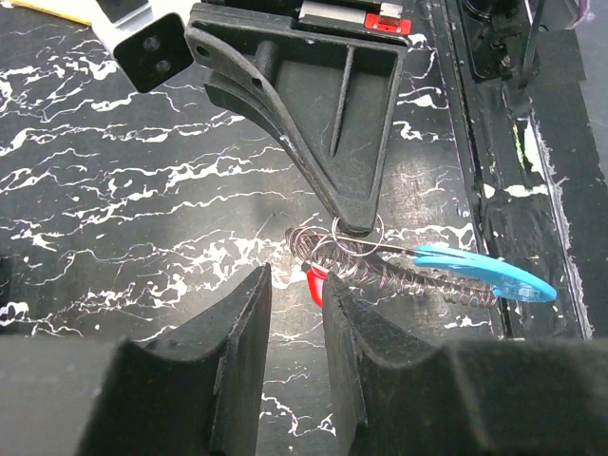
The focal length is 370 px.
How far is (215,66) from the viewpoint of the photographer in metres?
0.180

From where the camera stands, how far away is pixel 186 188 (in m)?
0.428

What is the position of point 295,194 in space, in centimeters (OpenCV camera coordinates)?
(-0.1, -4.0, 41.1)

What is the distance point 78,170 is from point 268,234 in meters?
0.252

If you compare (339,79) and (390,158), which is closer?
(339,79)

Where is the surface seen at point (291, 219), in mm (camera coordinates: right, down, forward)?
(-6, -12, 406)

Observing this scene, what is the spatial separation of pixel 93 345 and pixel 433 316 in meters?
0.377

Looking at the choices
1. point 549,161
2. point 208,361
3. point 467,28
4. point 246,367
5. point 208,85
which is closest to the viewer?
point 208,361

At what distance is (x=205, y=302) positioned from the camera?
15.70 inches

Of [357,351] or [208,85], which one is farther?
[208,85]

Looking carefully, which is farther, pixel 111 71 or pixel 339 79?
pixel 111 71

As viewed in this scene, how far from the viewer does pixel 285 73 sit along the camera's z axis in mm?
175

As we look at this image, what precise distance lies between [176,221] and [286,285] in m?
0.146

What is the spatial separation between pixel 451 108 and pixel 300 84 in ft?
0.989

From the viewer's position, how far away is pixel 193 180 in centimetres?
43.0

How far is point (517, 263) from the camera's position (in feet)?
1.219

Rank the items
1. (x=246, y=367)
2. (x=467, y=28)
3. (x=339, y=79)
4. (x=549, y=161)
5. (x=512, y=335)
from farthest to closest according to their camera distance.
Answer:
(x=467, y=28)
(x=549, y=161)
(x=512, y=335)
(x=339, y=79)
(x=246, y=367)

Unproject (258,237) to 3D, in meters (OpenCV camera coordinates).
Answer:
(-0.041, 0.007, 0.406)

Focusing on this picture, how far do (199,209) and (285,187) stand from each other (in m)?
0.101

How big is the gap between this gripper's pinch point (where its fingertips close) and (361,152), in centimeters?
6.4

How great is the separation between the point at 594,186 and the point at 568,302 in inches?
4.81

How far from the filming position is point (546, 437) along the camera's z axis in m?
0.029

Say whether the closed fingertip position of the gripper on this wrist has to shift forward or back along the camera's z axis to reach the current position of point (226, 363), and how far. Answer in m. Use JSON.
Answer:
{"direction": "back", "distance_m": 0.083}

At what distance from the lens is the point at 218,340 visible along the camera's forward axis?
0.078 metres

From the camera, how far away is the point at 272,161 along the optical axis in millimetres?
423

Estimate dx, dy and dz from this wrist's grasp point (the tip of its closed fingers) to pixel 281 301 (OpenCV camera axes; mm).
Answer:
(-14, 55, 240)

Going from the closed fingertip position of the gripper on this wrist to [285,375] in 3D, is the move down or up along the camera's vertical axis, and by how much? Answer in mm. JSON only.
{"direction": "down", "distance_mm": 127}
